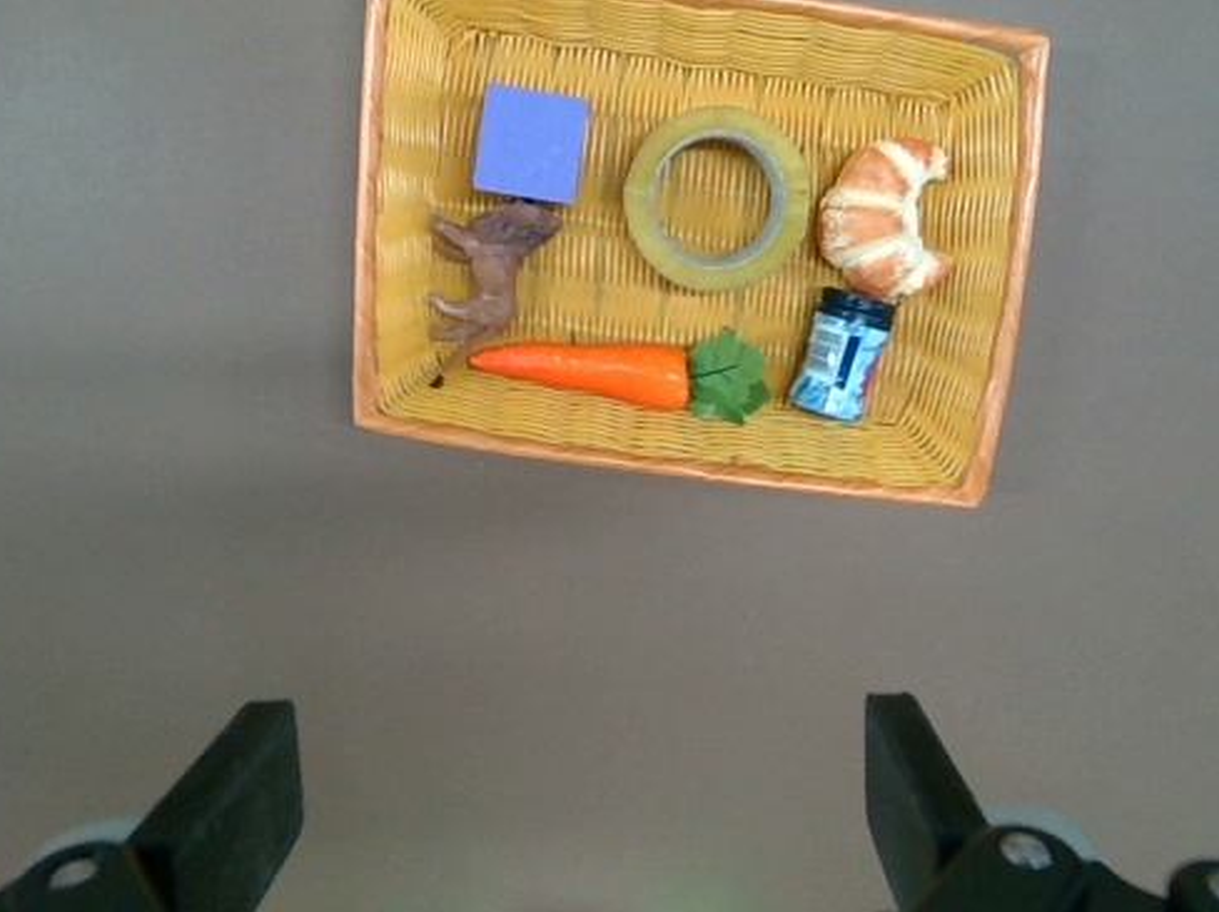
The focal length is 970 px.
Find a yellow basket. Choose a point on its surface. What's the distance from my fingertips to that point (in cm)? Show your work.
Where the fingertips would meet: pixel (585, 711), depth: about 16.4 cm
Yellow basket: pixel (851, 76), depth: about 59.2 cm
Forward = object depth - fingertip depth = 59.2 - 16.4 = 42.8 cm
Right of the fingertips: about 13.5 cm
Down from the fingertips: about -23.5 cm
Straight-line distance = sqrt(forward^2 + right^2 + down^2) = sqrt(42.8^2 + 13.5^2 + (-23.5)^2) = 50.7 cm
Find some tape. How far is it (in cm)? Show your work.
Position in the image: (734, 125)
Edges: (624, 199), (811, 199)
Apparent size = 811 - 624 = 187 px
Physical size: about 11.4 cm
Distance = focal length * physical size / apparent size = 970 * 11.4 / 187 = 59.1 cm
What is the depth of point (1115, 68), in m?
0.609
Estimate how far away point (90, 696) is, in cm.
67.8
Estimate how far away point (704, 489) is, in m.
0.653
